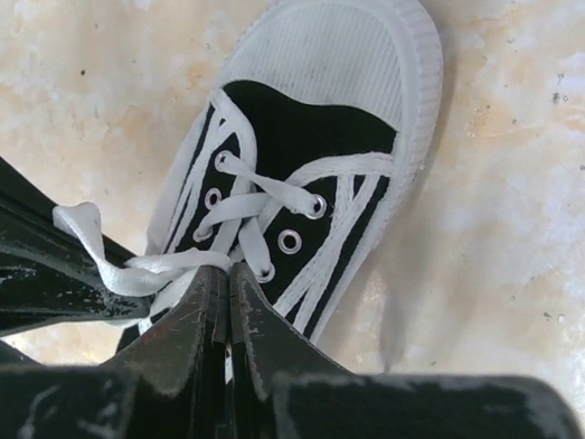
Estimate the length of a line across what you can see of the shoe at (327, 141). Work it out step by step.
Physical size ≈ 13.5 cm
Edge pixels: (152, 306), (438, 37)
Size in pixels = √((438 - 152)² + (306 - 37)²) = 393 px
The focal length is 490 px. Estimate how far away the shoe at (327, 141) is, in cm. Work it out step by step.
Depth = focal length · physical size / size in pixels = 490 · 13.5 / 393 = 16.8 cm
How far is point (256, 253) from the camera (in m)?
0.173
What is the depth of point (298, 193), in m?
0.169
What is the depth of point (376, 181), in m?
0.167
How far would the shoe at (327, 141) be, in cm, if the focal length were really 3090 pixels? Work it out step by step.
Depth = focal length · physical size / size in pixels = 3090 · 13.5 / 393 = 106.1 cm
